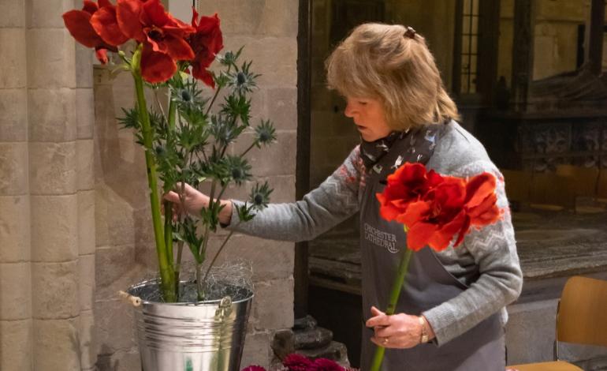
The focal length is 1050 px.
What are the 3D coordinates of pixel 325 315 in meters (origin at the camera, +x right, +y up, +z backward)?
(0.10, -0.59, -4.78)

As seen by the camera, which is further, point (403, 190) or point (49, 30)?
point (49, 30)

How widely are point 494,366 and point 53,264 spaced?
139 cm

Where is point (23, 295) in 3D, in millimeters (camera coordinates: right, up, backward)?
(-825, -324, -3078)

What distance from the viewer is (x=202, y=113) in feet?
7.00

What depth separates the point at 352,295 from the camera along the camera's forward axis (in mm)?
4711

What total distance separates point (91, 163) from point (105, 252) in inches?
12.3

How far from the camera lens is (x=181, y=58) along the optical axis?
2.03 m

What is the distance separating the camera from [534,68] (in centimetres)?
707

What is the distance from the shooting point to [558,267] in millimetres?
5094

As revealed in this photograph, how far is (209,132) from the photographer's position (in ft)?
7.12

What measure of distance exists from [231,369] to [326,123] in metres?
3.31

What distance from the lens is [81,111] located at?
312 cm

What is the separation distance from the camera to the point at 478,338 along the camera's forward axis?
230cm

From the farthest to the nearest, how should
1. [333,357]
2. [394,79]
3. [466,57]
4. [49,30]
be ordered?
[466,57]
[333,357]
[49,30]
[394,79]

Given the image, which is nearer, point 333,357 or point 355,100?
point 355,100

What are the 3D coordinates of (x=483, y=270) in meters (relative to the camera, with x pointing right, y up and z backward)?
(0.38, -0.18, -2.19)

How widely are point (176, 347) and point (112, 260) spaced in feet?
4.14

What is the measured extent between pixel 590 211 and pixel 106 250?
4.51m

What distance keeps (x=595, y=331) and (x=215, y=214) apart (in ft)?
6.37

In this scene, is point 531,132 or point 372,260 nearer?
point 372,260

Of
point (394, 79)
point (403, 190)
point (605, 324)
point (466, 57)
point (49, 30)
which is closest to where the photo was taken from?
point (403, 190)

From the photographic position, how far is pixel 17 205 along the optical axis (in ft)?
9.93
